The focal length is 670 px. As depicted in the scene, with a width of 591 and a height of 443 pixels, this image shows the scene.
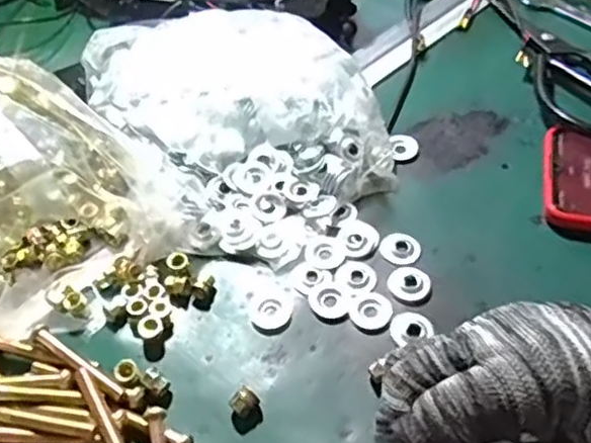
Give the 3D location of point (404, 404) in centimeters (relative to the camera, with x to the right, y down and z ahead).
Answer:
(3.5, 5.8, 22.0)

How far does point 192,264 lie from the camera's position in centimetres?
38.6

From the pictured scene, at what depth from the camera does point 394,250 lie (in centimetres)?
38.6

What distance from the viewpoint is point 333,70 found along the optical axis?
0.42m

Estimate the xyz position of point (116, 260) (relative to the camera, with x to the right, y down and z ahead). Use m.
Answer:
(-0.103, 0.023, 0.381)

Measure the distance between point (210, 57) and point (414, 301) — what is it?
21.7 centimetres

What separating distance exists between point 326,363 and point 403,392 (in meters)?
0.13

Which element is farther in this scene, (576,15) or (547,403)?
(576,15)

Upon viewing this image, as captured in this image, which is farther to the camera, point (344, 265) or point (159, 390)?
point (344, 265)

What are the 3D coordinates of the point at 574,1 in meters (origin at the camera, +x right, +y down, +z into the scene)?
(0.218, -0.173, 0.534)

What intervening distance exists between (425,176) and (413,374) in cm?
21.9

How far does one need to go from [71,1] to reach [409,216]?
15.32 inches

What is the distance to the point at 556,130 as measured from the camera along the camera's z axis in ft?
1.40

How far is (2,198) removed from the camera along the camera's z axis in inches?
15.78

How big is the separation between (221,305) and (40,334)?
0.10 meters

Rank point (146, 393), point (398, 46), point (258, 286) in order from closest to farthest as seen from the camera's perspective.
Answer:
point (146, 393) → point (258, 286) → point (398, 46)

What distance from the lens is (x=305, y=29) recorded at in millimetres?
481

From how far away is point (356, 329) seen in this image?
0.35 metres

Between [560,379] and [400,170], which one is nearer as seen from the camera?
[560,379]

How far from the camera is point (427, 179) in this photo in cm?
41.9

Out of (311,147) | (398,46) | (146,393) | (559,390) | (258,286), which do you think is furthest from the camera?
(398,46)

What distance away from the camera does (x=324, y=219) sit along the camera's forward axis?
398 millimetres

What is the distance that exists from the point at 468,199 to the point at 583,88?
0.417 feet
